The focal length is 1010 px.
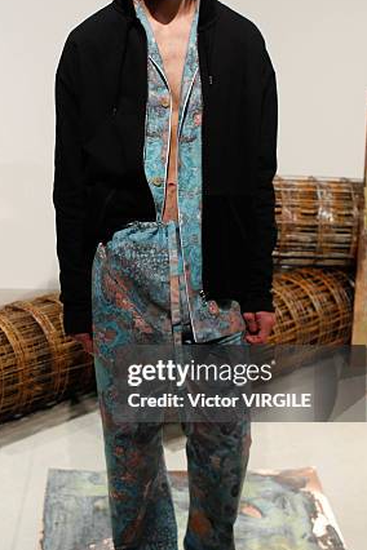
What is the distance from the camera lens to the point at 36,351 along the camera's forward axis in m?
3.69

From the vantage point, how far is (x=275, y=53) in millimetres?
4775

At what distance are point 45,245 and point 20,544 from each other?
7.36 ft

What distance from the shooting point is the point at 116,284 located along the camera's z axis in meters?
2.32

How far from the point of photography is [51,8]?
15.4ft

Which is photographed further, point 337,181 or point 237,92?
point 337,181

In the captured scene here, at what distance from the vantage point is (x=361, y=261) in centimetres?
420

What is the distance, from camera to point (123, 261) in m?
2.30

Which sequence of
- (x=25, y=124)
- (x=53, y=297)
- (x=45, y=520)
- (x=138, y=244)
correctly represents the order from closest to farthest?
(x=138, y=244)
(x=45, y=520)
(x=53, y=297)
(x=25, y=124)

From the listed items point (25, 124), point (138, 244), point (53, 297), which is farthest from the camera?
point (25, 124)

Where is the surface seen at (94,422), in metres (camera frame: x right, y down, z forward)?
(-0.33, 0.55, 3.78)

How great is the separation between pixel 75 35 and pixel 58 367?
1.73 m

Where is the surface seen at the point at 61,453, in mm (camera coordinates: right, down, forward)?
(-427, 625, 3556)

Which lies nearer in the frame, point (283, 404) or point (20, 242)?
point (283, 404)

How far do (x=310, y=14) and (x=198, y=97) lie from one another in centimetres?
266

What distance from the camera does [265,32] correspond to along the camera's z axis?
4.74m

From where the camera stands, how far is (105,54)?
2.24 metres

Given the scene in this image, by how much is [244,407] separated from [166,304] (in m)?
0.34

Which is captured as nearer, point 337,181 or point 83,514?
point 83,514

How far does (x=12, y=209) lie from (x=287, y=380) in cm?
171

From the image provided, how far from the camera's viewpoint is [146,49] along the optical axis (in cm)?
224

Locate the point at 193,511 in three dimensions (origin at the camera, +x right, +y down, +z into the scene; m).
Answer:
(0.02, 0.60, 2.59)

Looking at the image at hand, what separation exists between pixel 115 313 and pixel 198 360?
23 cm
